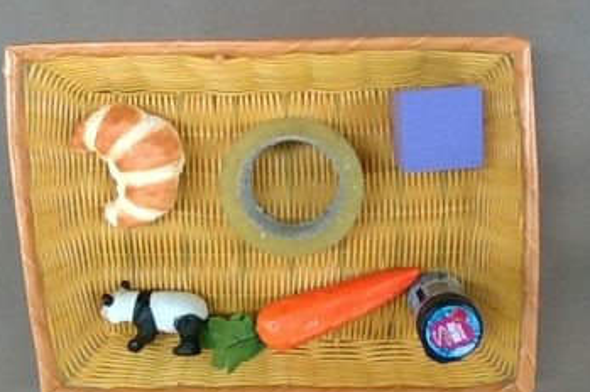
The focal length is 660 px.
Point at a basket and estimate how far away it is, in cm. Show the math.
Position in the image: (465, 223)
Endpoints: (18, 226), (537, 217)
Apparent size = sqrt((537 - 18)**2 + (226 - 217)**2) = 519 px
Physical size ~ 39.8 cm
Distance from the camera = focal length * physical size / apparent size = 660 * 39.8 / 519 = 50.6 cm
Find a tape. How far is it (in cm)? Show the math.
Position in the image: (269, 235)
Endpoints: (222, 187), (364, 187)
Apparent size = 364 - 222 = 142 px
Physical size ~ 11.1 cm
Distance from the camera = focal length * physical size / apparent size = 660 * 11.1 / 142 = 51.6 cm
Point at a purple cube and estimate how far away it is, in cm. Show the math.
Position in the image: (438, 127)
Endpoints: (392, 130), (482, 128)
Apparent size = sqrt((482 - 392)**2 + (130 - 128)**2) = 90 px
Physical size ~ 6.6 cm
Distance from the camera = focal length * physical size / apparent size = 660 * 6.6 / 90 = 48.4 cm
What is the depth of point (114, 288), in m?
0.571
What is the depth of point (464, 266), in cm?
56.2
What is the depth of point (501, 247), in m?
0.527
